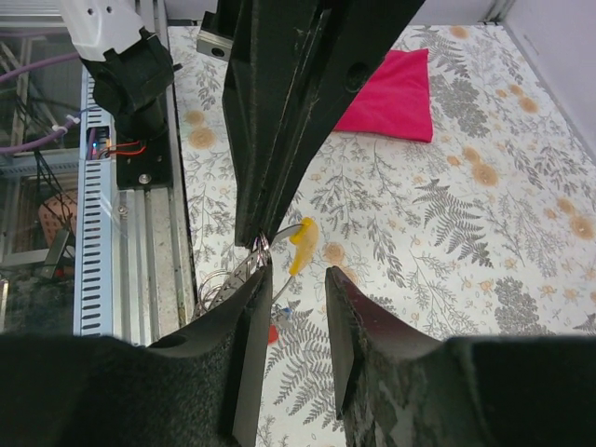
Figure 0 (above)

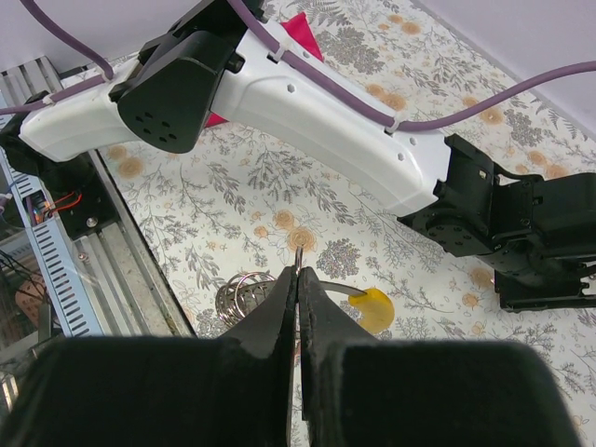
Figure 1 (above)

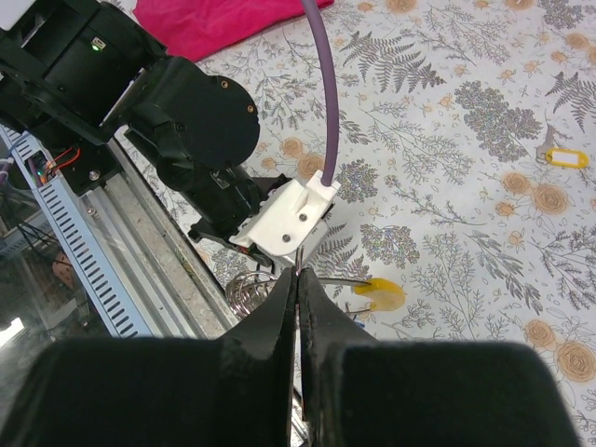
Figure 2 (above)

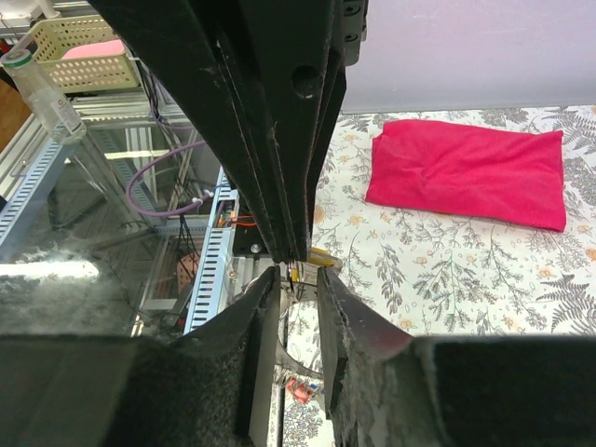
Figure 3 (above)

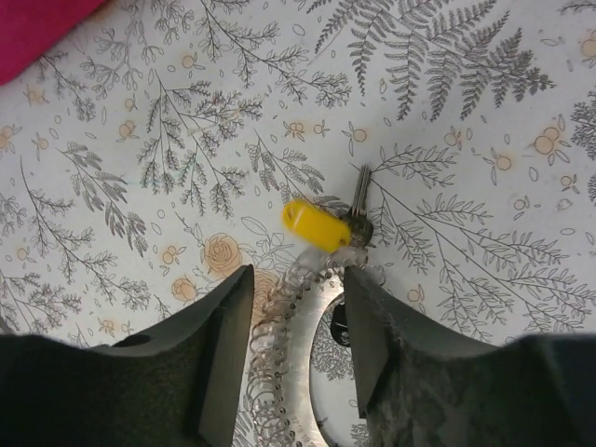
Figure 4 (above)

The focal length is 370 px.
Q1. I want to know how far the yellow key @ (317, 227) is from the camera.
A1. 9.2in

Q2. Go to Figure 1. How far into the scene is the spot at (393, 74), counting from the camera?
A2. 26.5in

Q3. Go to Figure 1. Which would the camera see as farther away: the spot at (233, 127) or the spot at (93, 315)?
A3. the spot at (233, 127)

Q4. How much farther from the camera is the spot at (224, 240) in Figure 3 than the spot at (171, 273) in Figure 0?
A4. 4.4in

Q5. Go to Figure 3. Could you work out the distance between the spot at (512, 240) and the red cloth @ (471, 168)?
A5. 5.4in

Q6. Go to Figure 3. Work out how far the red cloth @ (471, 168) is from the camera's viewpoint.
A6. 23.1in

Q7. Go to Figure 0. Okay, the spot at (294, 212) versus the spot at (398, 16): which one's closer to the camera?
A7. the spot at (398, 16)

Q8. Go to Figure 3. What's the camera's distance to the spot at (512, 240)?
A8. 20.4in

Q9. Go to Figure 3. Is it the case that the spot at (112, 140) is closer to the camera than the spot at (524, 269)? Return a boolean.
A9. false

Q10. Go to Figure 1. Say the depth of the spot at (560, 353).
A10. 17.6in

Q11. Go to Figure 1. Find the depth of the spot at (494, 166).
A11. 12.5in

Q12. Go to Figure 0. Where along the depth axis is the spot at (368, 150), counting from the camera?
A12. 22.6in

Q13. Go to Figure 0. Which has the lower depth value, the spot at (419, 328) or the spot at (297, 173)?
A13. the spot at (297, 173)

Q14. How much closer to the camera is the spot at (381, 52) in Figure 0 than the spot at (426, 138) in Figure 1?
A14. 6.5in

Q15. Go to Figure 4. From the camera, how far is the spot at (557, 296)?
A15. 8.3in

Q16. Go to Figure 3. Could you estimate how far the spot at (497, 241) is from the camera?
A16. 20.5in

